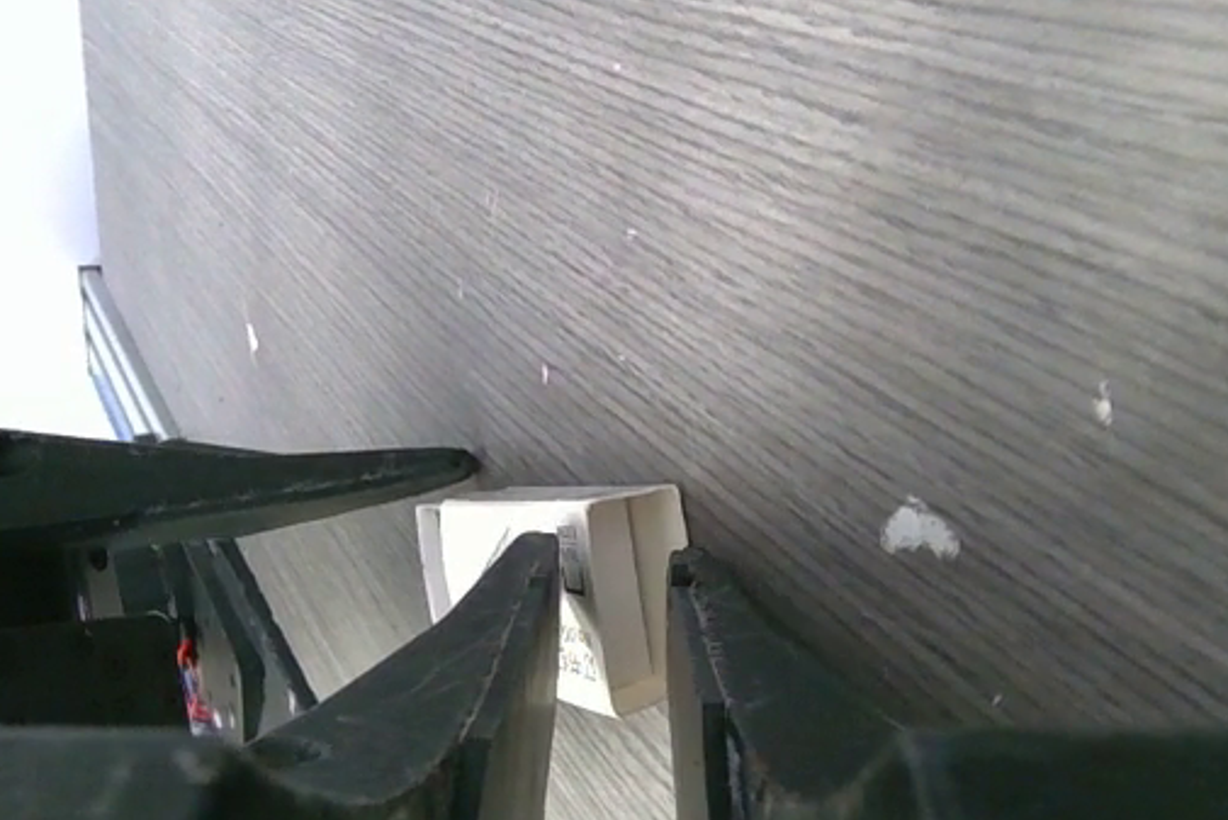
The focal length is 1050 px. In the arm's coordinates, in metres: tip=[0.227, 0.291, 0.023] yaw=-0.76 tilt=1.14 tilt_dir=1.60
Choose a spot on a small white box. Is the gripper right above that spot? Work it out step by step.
Small white box: at (621, 526)
Where the gripper would land: (609, 563)
Offset right in the image ≈ 0.002 m
Offset up in the image ≈ 0.006 m
Image right, in the arm's axes = (cos(yaw), sin(yaw)) = (cos(-0.76), sin(-0.76)) = (0.725, -0.689)
Image up, in the arm's axes = (-sin(yaw), cos(yaw)) = (0.689, 0.725)
Move = offset right × image right + offset up × image up = 0.002 × (0.725, -0.689) + 0.006 × (0.689, 0.725) = (0.006, 0.003) m
Target = tip + move = (0.227, 0.291) + (0.006, 0.003) = (0.233, 0.294) m
Distance to move = √(0.006² + 0.003²) = 0.007 m
Lined up (within 0.02 m)? 0.007 < 0.02, so yes
